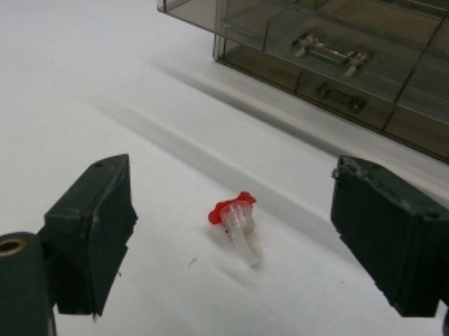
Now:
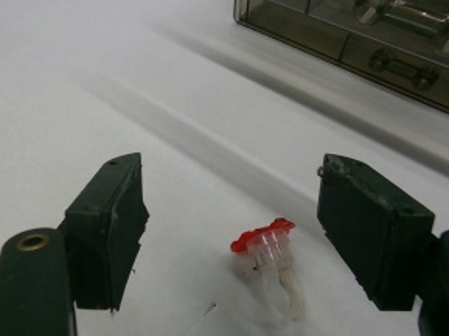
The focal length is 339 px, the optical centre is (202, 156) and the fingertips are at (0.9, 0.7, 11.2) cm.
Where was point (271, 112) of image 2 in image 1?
[241, 128]
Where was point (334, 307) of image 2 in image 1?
[286, 261]
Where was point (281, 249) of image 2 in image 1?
[245, 217]
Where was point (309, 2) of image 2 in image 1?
[265, 43]
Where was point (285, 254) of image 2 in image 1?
[248, 220]
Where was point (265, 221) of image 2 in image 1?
[233, 196]
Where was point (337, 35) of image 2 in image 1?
[294, 72]
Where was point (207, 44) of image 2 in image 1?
[191, 76]
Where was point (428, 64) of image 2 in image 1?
[357, 93]
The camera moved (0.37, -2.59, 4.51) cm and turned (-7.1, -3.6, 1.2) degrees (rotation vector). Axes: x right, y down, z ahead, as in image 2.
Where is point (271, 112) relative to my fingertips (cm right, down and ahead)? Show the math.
In image 1: (241, 128)
Lens distortion: small
Corrected for the turn = (241, 128) rotated by (7.1, 3.6, -1.2) degrees = (263, 83)
Disparity in y = 83 − 112 = -29 px
Pixels from centre = 83 − 156 = -73 px
Depth = (focal length × move down − pixels from centre × move ahead) / disparity = (339 × (-2.59) − (-73) × 4.51) / (-29) = (-878.01 − (-329.23)) / (-29) = -548.78 / (-29) = 18.9 cm
Right of the camera = (x − centre x) × depth / focal length = (271 − 202) × 18.9 / 339 = 3.8 cm
Down from the camera = (y − centre y) × depth / focal length = (112 − 156) × 18.9 / 339 = -2.5 cm
From the fingertips = (right, down, depth) − fingertips = (3.8, -2.5, 18.9) − (0.9, 0.7, 11.2) = (2.9, -3.2, 7.7) cm
Between the fingers? no
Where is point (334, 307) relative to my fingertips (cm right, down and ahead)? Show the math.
In image 1: (286, 261)
Lens distortion: small
Corrected for the turn = (286, 261) rotated by (7.1, 3.6, -1.2) degrees = (308, 216)
Disparity in y = 216 − 307 = -91 px
Pixels from centre = 216 − 156 = 60 px
Depth = (focal length × move down − pixels from centre × move ahead) / disparity = (339 × (-2.59) − 60 × 4.51) / (-91) = (-878.01 − 270.6) / (-91) = -1148.61 / (-91) = 12.6 cm
Right of the camera = (x − centre x) × depth / focal length = (334 − 202) × 12.6 / 339 = 4.9 cm
Down from the camera = (y − centre y) × depth / focal length = (307 − 156) × 12.6 / 339 = 5.6 cm
From the fingertips = (right, down, depth) − fingertips = (4.9, 5.6, 12.6) − (0.9, 0.7, 11.2) = (4.0, 4.9, 1.4) cm
Between the fingers? no
